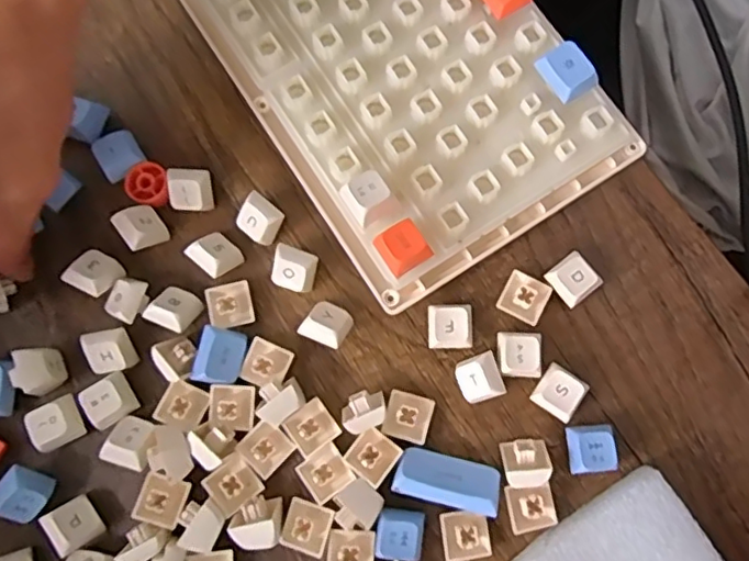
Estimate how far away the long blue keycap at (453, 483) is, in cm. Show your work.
Edges: (395, 468), (500, 496)
Actual size ≈ 4.2 cm
Size in pixels = √((500 − 395)² + (496 − 468)²) = 109 px
Focal length ≈ 640 px
Depth = focal length × actual size / size in pixels = 640 × 4.2 / 109 = 24.7 cm
